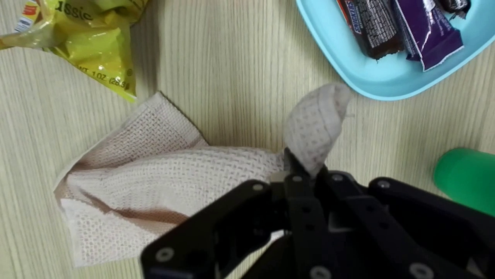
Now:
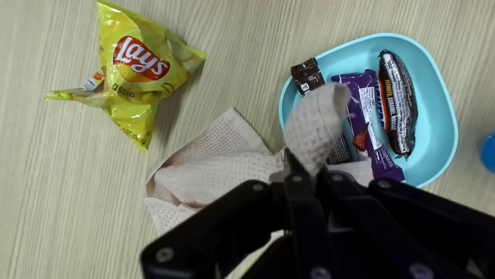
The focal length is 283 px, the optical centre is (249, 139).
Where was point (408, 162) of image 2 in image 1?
[463, 23]
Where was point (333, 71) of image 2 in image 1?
out of view
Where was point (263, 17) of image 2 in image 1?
out of view
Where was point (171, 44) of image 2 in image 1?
out of view
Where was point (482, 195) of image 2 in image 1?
out of view
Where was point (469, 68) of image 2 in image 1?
out of view
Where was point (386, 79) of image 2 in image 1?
out of view
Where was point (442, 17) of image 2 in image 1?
out of view
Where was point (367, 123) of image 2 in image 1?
out of view
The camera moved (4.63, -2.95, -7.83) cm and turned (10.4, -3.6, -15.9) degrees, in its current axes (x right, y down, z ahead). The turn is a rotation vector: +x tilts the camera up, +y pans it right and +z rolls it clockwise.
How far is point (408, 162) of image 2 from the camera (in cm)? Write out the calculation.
In image 1: (463, 23)
Lens distortion: small
Corrected for the turn = (463, 23) rotated by (-10.4, 3.6, 15.9) degrees = (501, 139)
Shift in x = 501 - 408 = 93 px
Pixels from centre = 501 - 249 = 252 px
Depth = (focal length * move right - pixels from centre * move ahead) / shift = (283 * 4.63 - 252 * (-7.83)) / 93 = (1310.29 - (-1973.16)) / 93 = 3283.45 / 93 = 35.3 cm
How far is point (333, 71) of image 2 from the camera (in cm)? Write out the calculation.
In image 1: out of view, so can't triangulate
Depth ≈ 35.4 cm
